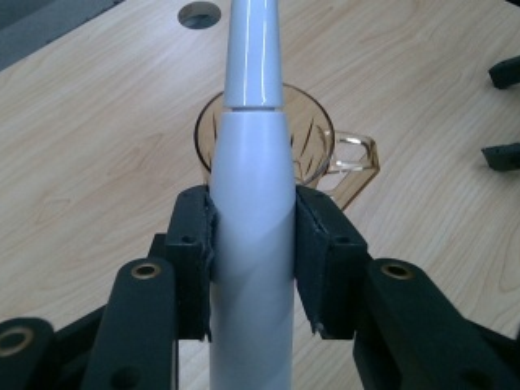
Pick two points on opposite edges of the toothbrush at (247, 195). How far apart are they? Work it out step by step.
Actual size ≈ 2.2 cm
Endpoints: (212, 195), (294, 195)
Size in the image = 294 − 212 = 82 px
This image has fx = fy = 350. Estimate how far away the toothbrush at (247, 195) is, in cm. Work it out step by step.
Depth = focal length × actual size / size in the image = 350 × 2.2 / 82 = 9.4 cm
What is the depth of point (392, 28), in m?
0.369
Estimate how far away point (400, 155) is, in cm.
29.8
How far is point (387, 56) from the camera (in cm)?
35.1
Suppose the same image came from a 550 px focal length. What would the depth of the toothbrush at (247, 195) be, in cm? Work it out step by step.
Depth = focal length × actual size / size in the image = 550 × 2.2 / 82 = 14.8 cm
